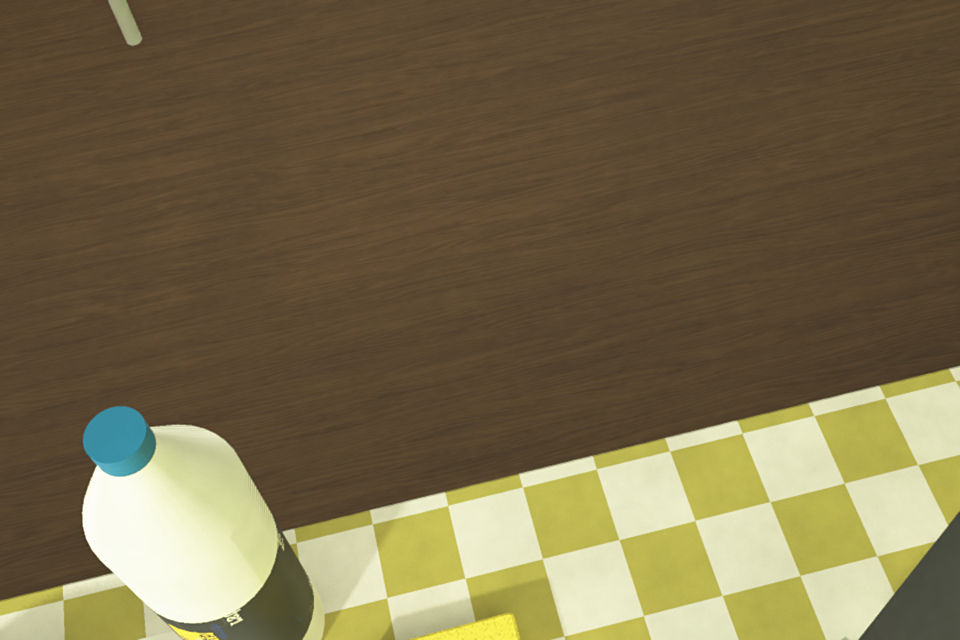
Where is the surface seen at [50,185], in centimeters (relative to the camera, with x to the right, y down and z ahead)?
(-70.5, -22.1, 181.1)

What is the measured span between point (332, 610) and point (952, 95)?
1450 millimetres

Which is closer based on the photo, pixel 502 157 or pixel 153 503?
pixel 153 503

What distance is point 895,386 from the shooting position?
85.8 centimetres

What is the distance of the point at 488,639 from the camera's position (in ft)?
2.43

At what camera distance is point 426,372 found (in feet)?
5.19

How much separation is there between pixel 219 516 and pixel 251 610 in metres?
0.10

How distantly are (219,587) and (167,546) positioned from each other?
0.06 metres

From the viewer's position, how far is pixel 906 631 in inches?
17.28

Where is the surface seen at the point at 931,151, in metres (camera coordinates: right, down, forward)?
(0.711, -0.265, 1.737)

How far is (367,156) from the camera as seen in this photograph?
5.913ft

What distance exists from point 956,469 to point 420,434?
0.84m

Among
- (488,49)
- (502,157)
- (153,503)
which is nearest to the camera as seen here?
(153,503)

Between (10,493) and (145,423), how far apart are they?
112.5cm

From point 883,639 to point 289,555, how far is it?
362 millimetres

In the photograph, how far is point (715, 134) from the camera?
5.847 ft

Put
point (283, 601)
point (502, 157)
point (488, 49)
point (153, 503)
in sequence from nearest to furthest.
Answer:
point (153, 503) → point (283, 601) → point (502, 157) → point (488, 49)

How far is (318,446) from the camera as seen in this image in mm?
1531

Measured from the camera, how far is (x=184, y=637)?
2.209ft

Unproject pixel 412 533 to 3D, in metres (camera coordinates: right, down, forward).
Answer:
(-0.050, 0.158, 0.818)

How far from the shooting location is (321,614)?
77.7cm

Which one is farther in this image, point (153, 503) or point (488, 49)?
point (488, 49)

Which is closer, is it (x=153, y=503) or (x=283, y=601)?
(x=153, y=503)
